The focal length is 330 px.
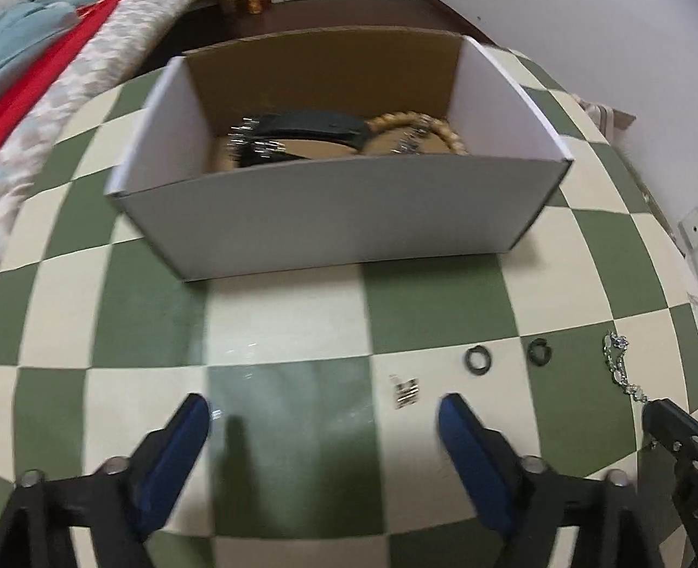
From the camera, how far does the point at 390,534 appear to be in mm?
111

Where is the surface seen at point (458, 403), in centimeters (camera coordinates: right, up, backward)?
(3.8, -4.0, -10.4)

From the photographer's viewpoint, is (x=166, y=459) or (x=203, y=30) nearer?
(x=166, y=459)

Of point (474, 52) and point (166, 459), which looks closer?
point (166, 459)

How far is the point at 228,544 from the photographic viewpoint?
4.13 inches

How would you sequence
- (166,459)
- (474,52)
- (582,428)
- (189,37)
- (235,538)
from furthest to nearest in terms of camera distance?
(189,37)
(474,52)
(582,428)
(235,538)
(166,459)

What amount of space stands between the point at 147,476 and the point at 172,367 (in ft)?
0.294

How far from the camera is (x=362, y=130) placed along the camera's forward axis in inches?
5.39

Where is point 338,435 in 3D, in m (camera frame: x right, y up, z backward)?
(-0.004, -0.064, -0.130)

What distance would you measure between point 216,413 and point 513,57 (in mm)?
449

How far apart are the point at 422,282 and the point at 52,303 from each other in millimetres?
228

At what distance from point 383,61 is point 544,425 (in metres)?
0.223

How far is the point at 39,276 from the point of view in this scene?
0.529 feet

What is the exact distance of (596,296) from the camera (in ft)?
0.530

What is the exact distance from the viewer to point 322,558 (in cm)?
10.5

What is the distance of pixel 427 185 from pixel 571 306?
116 millimetres

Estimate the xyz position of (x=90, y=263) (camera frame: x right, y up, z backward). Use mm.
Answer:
(-164, 16, -165)

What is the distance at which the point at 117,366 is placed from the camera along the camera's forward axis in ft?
0.455

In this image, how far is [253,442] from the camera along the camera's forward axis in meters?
0.127

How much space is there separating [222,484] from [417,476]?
8.4 centimetres

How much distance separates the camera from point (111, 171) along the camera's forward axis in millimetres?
202

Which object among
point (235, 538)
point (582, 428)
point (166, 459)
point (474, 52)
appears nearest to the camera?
point (166, 459)

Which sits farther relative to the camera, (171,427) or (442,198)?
(442,198)
